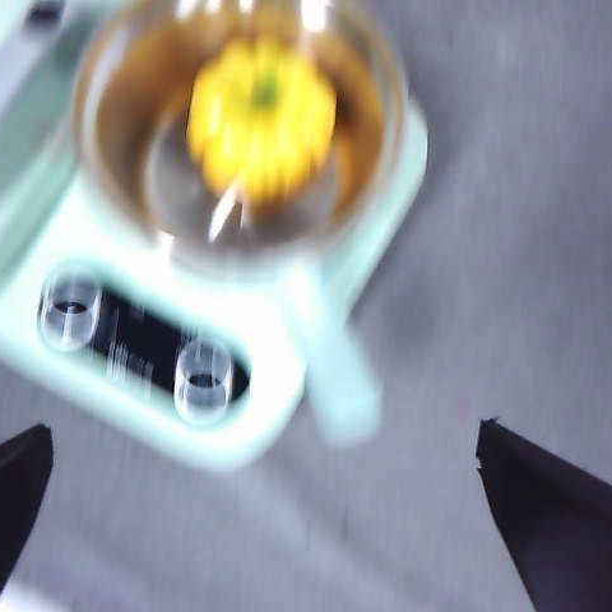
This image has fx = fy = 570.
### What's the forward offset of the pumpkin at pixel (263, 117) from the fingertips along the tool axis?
20.6 cm

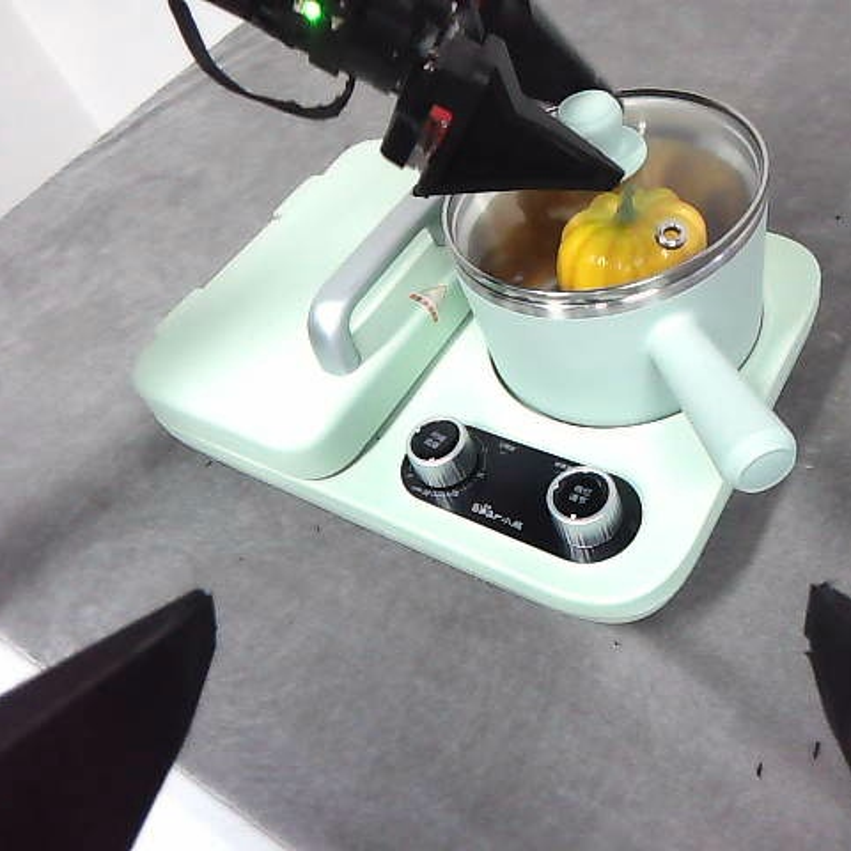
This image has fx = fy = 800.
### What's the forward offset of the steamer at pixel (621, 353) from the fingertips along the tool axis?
24.7 cm

